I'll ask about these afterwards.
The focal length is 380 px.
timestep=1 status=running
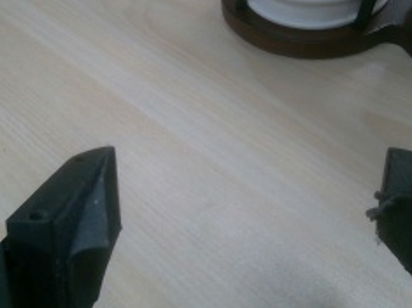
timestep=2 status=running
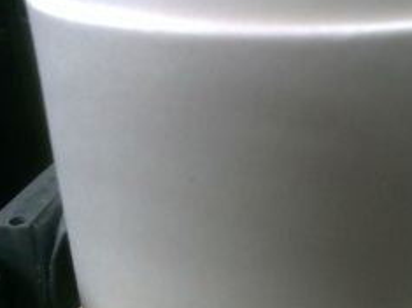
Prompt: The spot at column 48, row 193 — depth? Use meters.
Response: approximately 0.078 m

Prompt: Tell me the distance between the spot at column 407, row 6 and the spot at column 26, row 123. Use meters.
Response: approximately 1.484 m

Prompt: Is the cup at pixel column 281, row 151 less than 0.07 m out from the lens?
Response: yes

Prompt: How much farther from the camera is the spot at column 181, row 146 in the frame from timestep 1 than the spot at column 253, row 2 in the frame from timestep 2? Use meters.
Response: 0.142 m

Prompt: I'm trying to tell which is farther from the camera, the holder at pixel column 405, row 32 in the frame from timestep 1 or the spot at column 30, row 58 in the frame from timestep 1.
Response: the spot at column 30, row 58 in the frame from timestep 1

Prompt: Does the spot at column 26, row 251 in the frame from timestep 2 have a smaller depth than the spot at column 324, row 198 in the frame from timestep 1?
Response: yes

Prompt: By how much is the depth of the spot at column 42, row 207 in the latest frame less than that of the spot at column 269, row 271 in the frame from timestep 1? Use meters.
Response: 0.068 m

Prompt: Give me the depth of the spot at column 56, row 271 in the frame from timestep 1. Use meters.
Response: approximately 0.067 m

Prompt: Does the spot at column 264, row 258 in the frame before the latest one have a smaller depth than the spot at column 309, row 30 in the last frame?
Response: no

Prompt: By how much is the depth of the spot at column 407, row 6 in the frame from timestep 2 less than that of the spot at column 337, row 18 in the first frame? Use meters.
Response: 0.154 m

